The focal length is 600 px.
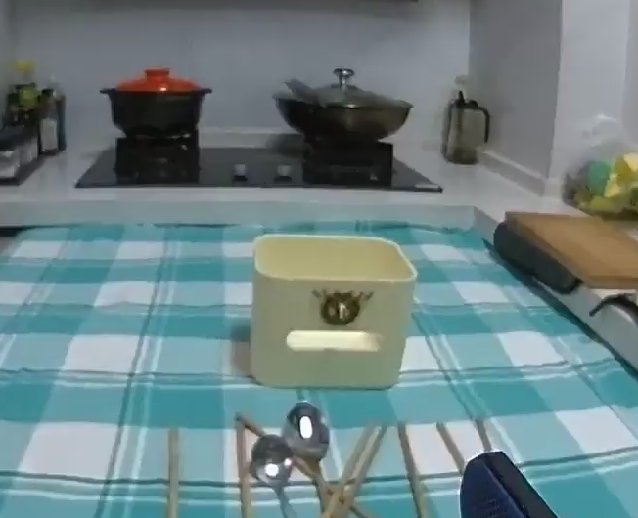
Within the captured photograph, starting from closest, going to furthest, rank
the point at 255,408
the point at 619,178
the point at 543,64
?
the point at 255,408, the point at 619,178, the point at 543,64

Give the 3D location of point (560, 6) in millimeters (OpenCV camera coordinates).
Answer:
(545, -542, 1165)

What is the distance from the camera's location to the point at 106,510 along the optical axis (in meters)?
0.413

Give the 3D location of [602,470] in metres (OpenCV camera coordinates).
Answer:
(0.277, 0.193, 0.506)

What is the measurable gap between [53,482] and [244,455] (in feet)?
0.538

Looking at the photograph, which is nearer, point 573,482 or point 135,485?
point 135,485

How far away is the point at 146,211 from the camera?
1057 mm

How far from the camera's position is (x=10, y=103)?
1299 millimetres

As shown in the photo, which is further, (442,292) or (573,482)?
(442,292)

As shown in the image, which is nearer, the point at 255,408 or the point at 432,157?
the point at 255,408

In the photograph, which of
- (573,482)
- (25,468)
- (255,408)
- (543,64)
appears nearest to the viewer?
(25,468)

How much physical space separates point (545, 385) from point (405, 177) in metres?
0.769

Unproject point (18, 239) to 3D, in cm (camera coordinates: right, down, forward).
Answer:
(-52.3, -3.7, 96.4)

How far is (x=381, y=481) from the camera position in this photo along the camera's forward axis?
0.485 metres

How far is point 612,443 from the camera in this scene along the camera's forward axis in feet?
1.800

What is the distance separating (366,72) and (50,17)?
871 mm

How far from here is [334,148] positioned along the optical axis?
4.448 feet

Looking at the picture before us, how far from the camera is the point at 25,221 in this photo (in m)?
1.012

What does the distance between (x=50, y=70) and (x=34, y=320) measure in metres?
1.021

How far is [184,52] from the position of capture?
1510 millimetres

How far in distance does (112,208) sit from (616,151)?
101.5cm

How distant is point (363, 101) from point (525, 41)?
0.450 m

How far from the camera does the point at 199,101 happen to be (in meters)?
1.284
